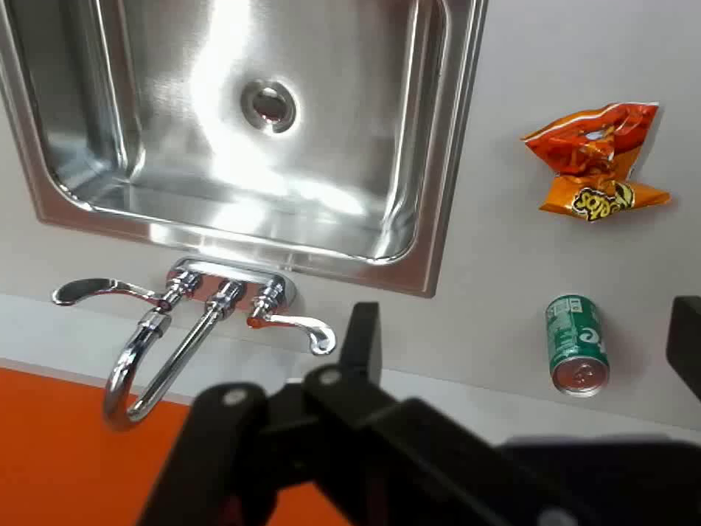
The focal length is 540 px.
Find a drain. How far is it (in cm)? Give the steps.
Location: (266, 98)
Edge pixels: (242, 106), (294, 106)
Size in the image = 294 − 242 = 52 px
True size ≈ 6.6 cm
Distance = focal length × true size ÷ size in the image = 540 × 6.6 ÷ 52 = 68.5 cm
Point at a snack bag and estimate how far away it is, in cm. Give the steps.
Location: (587, 144)
Edge pixels: (587, 110), (612, 213)
Size in the image = √((612 − 587)² + (213 − 110)²) = 106 px
True size ≈ 9.2 cm
Distance = focal length × true size ÷ size in the image = 540 × 9.2 ÷ 106 = 46.9 cm
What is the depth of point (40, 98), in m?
0.573
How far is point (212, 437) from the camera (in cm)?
9.4
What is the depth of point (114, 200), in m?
0.645
